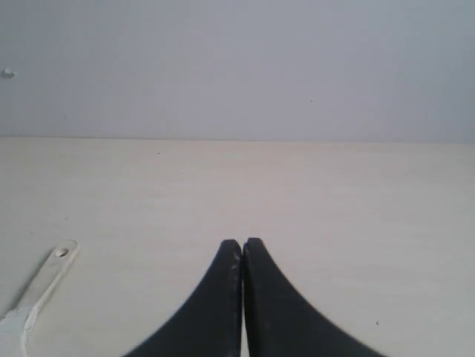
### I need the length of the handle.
Approximately 0.093 m

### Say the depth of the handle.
Approximately 0.371 m

